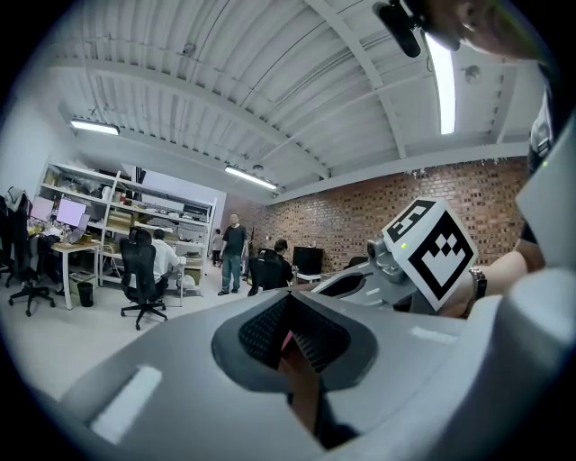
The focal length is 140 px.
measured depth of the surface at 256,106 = 1.9 meters
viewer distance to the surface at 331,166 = 3.2 meters
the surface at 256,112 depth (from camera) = 2.0 meters
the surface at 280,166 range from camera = 3.3 meters
